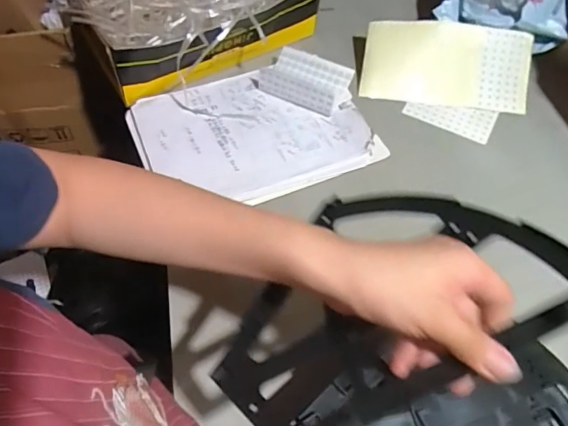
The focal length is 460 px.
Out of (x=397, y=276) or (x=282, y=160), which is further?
(x=282, y=160)

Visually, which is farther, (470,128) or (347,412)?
(470,128)

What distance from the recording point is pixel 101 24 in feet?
2.172

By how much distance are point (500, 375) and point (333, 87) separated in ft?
1.668

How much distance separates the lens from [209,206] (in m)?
0.341

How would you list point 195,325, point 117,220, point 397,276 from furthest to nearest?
point 195,325 → point 117,220 → point 397,276

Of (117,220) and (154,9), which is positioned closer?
(117,220)

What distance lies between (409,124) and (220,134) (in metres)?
0.283

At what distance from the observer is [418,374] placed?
0.330m

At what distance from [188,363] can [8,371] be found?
32.9 centimetres

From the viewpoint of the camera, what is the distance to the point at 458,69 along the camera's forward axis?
740mm

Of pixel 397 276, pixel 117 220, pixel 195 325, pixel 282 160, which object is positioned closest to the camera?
pixel 397 276

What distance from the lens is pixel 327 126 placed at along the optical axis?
2.268ft

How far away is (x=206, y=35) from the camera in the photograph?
651mm

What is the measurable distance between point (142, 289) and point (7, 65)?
0.480m

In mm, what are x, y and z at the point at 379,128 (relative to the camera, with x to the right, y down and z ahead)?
(135, -126, 717)

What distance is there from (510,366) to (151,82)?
0.581 meters

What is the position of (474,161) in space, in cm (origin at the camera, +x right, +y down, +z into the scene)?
(25.6, -7.1, 68.5)

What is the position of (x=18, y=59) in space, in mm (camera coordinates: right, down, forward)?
(-478, -277, 779)

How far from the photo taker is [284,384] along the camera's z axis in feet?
1.147

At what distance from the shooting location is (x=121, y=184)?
1.167 ft

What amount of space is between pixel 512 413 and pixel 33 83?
0.880 m

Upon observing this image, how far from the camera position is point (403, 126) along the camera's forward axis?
2.376ft
